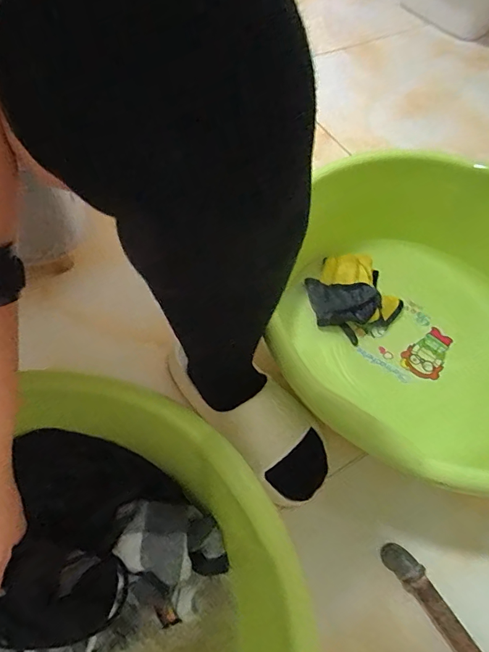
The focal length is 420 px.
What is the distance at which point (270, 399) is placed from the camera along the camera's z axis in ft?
1.70

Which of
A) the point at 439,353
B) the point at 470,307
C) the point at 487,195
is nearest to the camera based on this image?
the point at 487,195

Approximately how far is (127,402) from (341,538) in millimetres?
321

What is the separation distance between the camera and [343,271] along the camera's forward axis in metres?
0.65

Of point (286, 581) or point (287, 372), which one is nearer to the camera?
point (286, 581)

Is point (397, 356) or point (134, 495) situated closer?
point (134, 495)

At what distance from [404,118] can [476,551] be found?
3.523 ft

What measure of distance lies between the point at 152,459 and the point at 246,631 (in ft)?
0.64

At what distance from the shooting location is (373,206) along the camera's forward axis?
0.65 meters

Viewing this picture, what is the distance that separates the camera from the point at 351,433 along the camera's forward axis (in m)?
0.40

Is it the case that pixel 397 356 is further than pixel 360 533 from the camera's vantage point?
Yes

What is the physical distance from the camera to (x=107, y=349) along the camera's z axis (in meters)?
0.63

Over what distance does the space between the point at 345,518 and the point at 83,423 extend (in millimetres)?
337

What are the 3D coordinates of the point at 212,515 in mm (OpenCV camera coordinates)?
(-34, 200, 447)

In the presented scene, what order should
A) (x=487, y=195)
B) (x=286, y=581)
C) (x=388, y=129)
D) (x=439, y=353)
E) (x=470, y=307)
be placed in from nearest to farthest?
(x=286, y=581) → (x=487, y=195) → (x=439, y=353) → (x=470, y=307) → (x=388, y=129)

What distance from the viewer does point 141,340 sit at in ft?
2.03

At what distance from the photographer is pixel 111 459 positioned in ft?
1.51

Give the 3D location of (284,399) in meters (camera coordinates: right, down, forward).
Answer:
(0.050, 0.091, 0.529)

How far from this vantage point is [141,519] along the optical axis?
16.42 inches

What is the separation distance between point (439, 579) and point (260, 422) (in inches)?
10.41

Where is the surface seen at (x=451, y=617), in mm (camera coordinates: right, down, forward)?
(215, 303, 442)

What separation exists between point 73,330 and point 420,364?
51.0cm

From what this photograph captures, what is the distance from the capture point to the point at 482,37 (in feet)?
3.88
